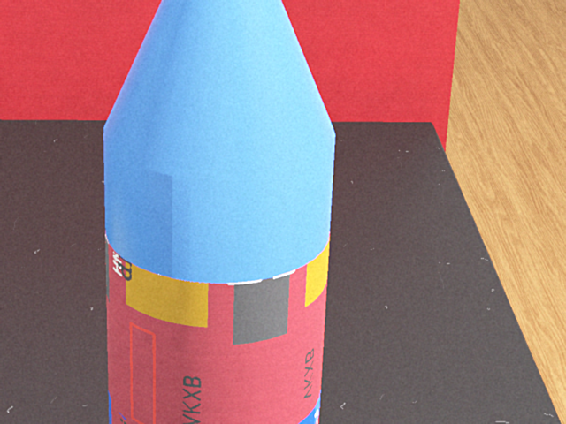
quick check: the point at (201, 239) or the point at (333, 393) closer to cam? the point at (201, 239)
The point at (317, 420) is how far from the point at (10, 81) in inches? about 19.3in
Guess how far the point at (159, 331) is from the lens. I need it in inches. about 18.3in
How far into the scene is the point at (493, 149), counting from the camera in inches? about 101.3in
